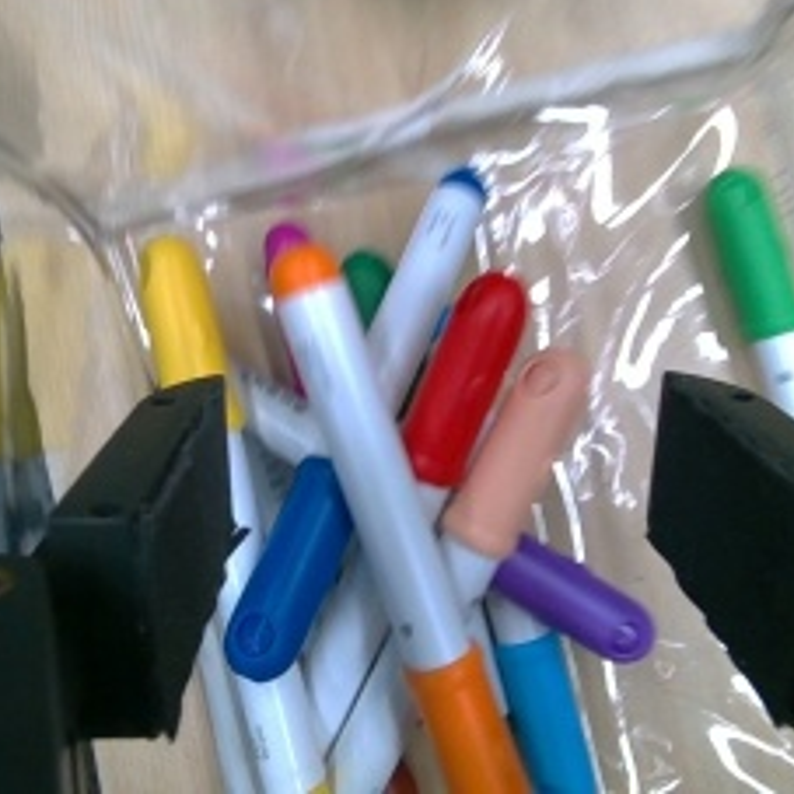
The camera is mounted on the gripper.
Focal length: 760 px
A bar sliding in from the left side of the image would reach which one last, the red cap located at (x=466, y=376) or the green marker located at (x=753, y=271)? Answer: the green marker
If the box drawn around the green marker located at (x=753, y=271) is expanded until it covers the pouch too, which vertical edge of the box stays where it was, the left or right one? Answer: right
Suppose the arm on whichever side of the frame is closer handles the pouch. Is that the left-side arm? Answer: no
